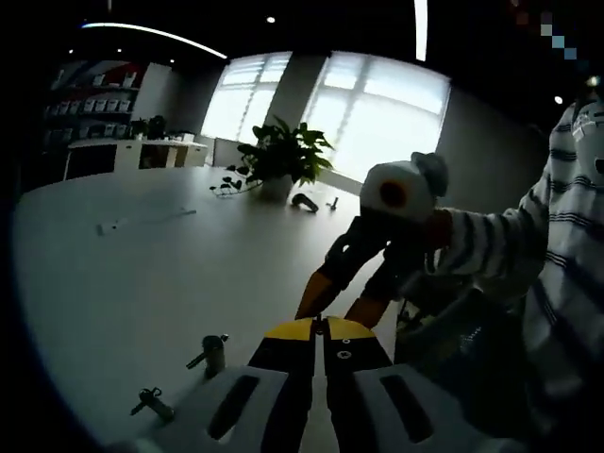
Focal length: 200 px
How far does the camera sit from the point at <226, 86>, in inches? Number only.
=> 116.5
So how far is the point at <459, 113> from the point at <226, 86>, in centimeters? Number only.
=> 410.4
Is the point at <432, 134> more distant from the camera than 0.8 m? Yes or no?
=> yes
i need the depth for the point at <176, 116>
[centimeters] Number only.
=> 361.4
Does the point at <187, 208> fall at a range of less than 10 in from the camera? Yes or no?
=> no
